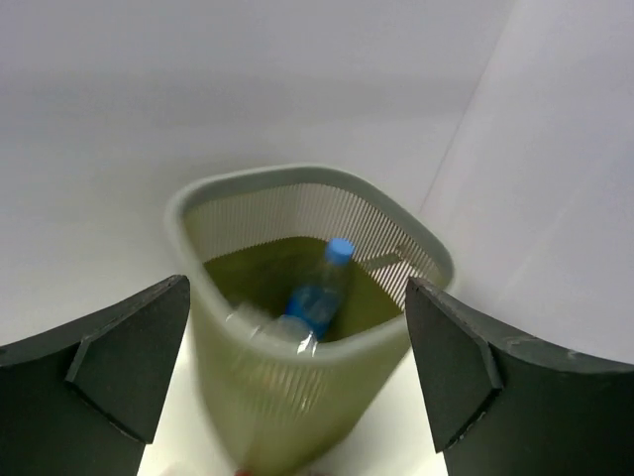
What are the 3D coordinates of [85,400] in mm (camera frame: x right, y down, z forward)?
(-48, 34, 83)

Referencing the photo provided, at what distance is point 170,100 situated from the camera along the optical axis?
43.3 cm

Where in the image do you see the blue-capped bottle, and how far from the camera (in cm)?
(319, 293), 53.3 cm

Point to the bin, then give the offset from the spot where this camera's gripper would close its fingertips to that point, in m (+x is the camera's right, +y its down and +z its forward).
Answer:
[297,178], offset (-0.009, -0.093, 0.326)

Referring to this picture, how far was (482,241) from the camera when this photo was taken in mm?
759

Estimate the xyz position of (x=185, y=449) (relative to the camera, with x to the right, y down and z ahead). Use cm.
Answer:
(-15.4, 25.9, 48.0)

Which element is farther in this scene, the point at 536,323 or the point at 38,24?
the point at 536,323

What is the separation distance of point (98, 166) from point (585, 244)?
0.701m

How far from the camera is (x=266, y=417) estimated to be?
345 millimetres

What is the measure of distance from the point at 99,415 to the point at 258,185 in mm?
377

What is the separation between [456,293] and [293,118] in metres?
0.322

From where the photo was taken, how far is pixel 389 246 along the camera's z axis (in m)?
0.462

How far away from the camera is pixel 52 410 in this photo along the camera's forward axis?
0.073 meters

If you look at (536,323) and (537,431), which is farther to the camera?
(536,323)

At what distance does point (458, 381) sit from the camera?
9.6cm

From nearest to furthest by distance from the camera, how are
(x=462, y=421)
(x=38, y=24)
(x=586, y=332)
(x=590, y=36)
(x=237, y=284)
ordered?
(x=462, y=421) → (x=38, y=24) → (x=237, y=284) → (x=590, y=36) → (x=586, y=332)

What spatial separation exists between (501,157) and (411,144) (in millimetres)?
162

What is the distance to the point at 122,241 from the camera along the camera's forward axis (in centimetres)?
51.0

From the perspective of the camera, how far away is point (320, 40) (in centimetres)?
48.5
